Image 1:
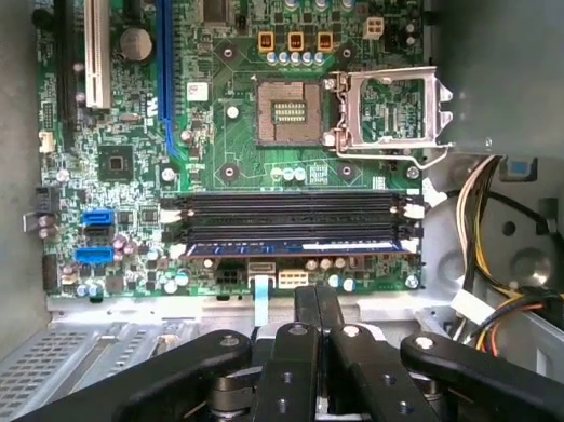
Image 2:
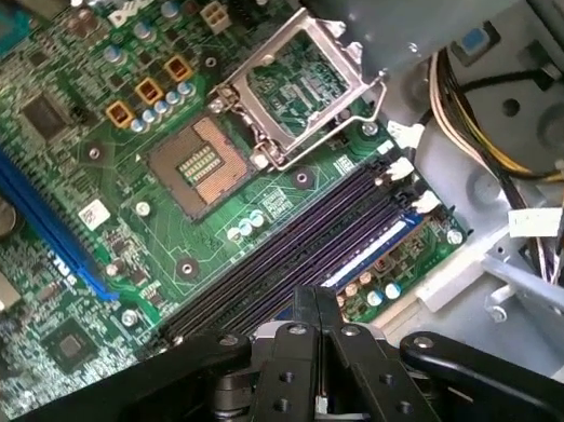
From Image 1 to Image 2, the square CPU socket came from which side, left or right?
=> right
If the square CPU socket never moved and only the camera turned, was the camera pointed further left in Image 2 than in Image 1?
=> no
